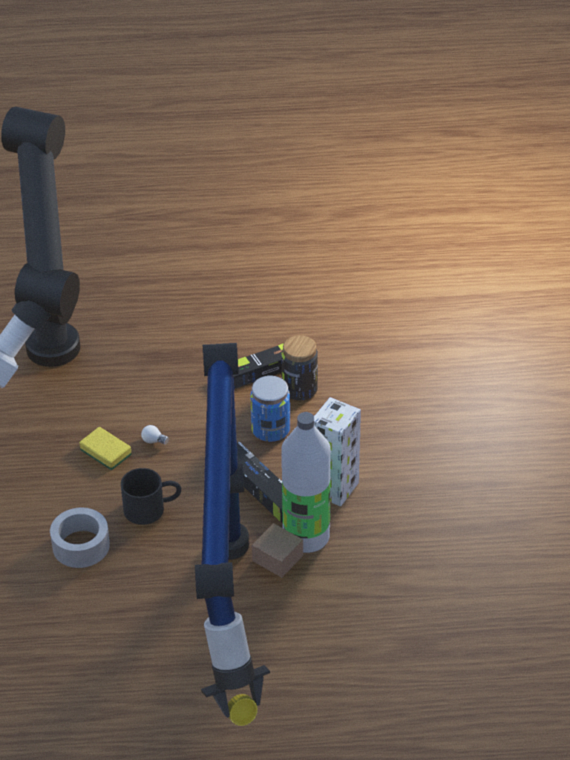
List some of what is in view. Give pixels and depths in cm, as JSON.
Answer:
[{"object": "sponge", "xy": [105, 448], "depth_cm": 342.6}, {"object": "bottle", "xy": [306, 484], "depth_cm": 312.8}]

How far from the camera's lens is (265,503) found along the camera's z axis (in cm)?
333.1

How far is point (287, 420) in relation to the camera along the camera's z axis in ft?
11.316

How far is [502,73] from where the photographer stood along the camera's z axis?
4.404 metres

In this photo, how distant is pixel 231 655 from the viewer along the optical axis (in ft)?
9.084

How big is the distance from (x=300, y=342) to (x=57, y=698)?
0.894 metres

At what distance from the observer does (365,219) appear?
398.0cm

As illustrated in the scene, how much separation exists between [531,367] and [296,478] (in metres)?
0.725

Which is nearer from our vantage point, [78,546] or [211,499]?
[211,499]

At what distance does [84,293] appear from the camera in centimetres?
380.3

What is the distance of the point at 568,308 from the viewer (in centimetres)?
374.9

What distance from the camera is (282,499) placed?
3.220 meters

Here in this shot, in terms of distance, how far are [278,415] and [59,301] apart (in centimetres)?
49.7

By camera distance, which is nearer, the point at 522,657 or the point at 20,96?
the point at 522,657

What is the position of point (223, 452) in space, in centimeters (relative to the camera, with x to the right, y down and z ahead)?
(-10.2, 11.9, 287.3)

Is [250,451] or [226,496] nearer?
[226,496]

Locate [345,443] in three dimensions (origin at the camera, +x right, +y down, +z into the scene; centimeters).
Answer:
(11.2, 11.8, 323.8)

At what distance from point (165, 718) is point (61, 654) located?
0.774 ft
